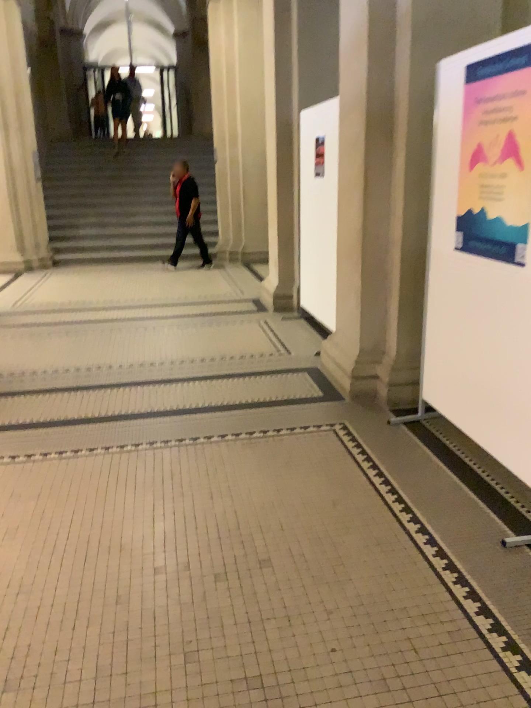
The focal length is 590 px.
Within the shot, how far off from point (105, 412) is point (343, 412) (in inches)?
58.1

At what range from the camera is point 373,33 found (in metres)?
3.34

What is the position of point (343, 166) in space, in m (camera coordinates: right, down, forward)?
(0.49, -1.12, 3.67)

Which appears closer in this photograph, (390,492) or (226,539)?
(226,539)

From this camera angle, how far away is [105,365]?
459cm

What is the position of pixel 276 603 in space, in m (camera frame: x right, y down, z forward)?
(0.04, 0.88, 2.04)

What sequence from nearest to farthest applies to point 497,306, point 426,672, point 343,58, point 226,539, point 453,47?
point 426,672
point 226,539
point 497,306
point 453,47
point 343,58

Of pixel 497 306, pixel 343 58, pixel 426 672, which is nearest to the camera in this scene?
pixel 426 672

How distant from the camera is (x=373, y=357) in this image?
3775mm

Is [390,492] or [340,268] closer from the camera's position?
[390,492]

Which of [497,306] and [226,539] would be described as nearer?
[226,539]

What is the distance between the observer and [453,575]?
84.4 inches

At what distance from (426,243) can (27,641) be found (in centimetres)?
269

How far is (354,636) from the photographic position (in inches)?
73.9

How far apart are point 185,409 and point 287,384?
30.3 inches

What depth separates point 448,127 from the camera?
2.84 meters

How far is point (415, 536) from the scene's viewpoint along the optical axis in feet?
7.82

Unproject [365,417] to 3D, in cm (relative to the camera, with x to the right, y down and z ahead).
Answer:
(61, 43, 355)

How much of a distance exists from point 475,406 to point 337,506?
2.76 ft

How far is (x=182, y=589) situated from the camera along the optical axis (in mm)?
2119

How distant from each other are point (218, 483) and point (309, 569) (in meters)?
0.76

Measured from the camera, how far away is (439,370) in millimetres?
3232

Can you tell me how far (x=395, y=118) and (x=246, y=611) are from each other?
2.70 m
